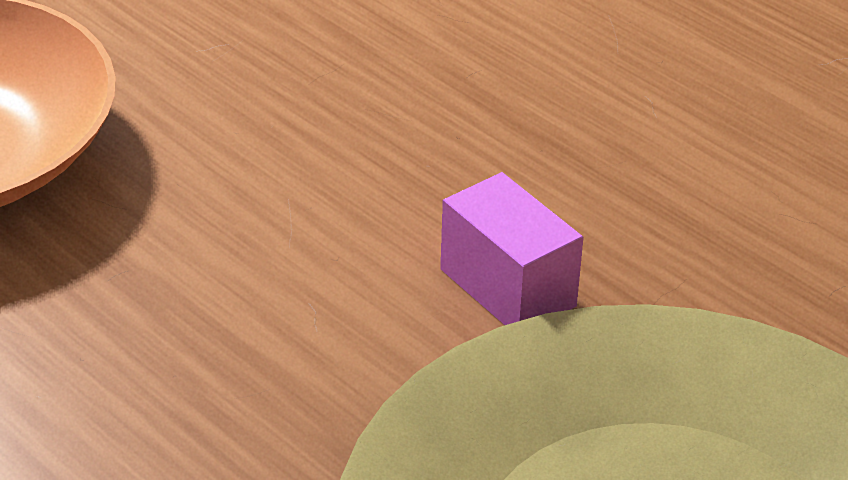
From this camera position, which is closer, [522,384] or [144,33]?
[522,384]

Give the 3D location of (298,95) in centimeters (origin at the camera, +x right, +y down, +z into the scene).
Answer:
(-5.4, -6.3, 83.1)

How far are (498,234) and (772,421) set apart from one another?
0.394 feet

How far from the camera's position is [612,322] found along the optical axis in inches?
27.57

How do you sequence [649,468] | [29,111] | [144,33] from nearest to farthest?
[649,468] < [29,111] < [144,33]

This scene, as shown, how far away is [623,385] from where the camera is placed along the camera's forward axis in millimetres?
686

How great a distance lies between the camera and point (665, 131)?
0.817 m

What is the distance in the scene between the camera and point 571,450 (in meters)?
0.669

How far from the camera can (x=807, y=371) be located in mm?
685

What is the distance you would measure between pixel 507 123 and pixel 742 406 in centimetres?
19.2

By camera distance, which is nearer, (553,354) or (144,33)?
(553,354)

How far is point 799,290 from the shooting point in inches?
29.18

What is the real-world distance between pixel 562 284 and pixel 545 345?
3.3cm

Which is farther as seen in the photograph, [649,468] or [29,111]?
[29,111]

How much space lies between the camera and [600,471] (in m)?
0.661

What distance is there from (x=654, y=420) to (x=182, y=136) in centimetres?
24.8

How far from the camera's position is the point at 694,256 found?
755 mm

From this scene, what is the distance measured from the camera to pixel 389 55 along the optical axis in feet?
2.808

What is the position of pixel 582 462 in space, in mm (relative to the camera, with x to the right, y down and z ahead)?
(55, 77, 664)

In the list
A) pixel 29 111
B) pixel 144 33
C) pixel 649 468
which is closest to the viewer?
pixel 649 468

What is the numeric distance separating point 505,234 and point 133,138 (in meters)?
0.185

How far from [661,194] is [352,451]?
0.204m

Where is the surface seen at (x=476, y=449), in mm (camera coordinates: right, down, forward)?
(18, 72, 661)
